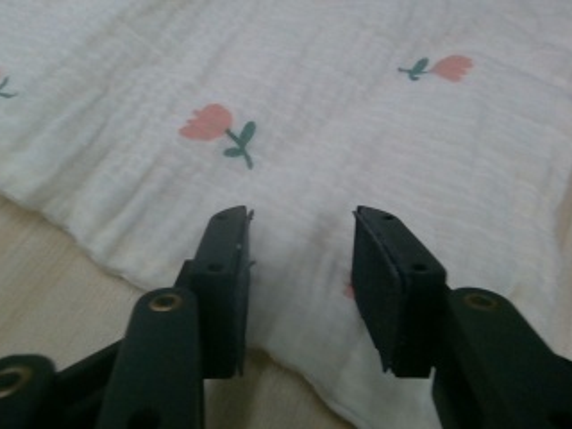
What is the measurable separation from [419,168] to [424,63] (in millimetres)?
54

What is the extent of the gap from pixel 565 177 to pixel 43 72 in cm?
19.4

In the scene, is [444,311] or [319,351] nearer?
[444,311]

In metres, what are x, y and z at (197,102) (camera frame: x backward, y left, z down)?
(-0.139, 0.032, -0.041)

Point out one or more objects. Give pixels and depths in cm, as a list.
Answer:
- white cloth (333, 108): 14.5 cm

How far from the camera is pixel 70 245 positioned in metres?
0.111

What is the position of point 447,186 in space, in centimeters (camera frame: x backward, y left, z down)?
(-13.5, -5.5, -0.9)

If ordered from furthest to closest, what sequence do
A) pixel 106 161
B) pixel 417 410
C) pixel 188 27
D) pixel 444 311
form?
pixel 188 27
pixel 106 161
pixel 417 410
pixel 444 311

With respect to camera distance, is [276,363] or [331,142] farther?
[331,142]

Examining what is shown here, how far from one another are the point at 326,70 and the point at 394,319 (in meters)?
0.111

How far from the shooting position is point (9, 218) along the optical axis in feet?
0.370

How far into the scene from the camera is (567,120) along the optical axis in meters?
0.155

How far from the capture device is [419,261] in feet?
0.243

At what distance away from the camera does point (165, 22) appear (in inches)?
6.26

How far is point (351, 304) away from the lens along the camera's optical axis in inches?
4.40

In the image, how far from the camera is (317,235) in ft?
0.397

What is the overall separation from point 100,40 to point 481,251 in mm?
160

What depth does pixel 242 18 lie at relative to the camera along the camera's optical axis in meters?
0.165
